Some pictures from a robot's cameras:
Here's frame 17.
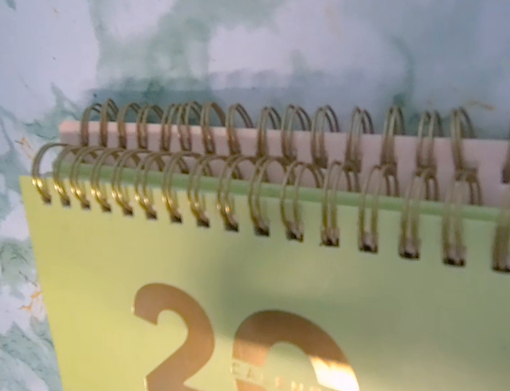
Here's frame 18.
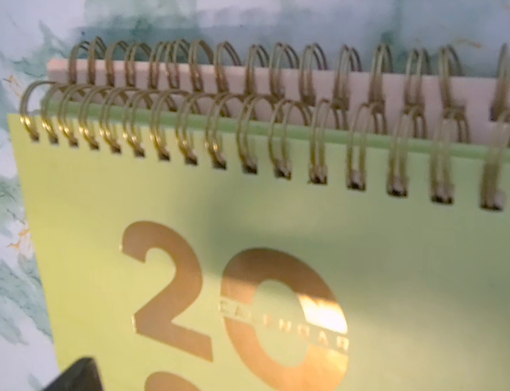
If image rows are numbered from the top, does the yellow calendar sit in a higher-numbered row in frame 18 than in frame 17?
no

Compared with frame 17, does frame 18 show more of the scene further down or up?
down

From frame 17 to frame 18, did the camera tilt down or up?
down

